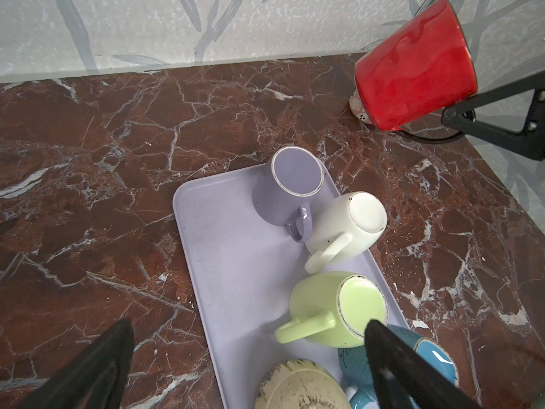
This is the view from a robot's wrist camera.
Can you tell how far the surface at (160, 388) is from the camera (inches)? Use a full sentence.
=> The surface at (160, 388) is at a depth of 9.7 inches.
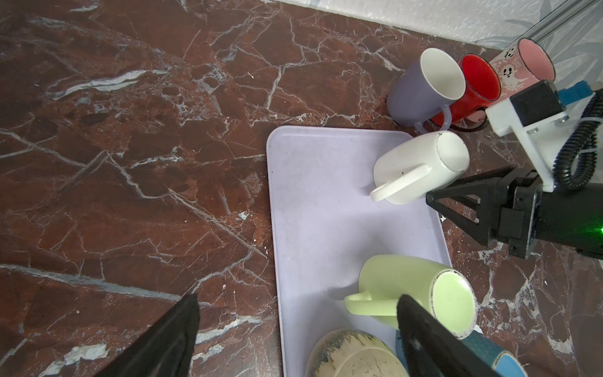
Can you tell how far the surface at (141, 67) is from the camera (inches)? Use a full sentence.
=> The surface at (141, 67) is at a depth of 11.1 inches.
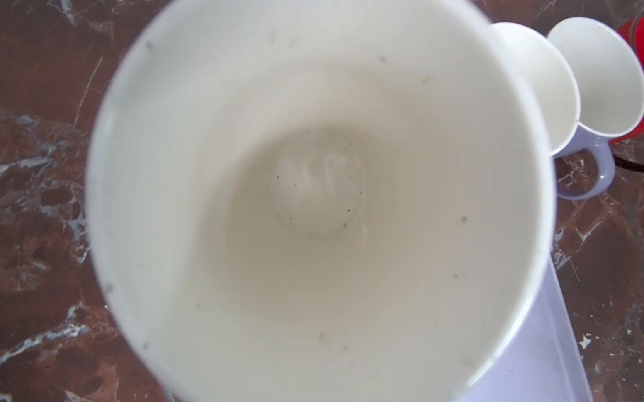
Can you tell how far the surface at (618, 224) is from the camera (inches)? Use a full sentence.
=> The surface at (618, 224) is at a depth of 11.1 inches.
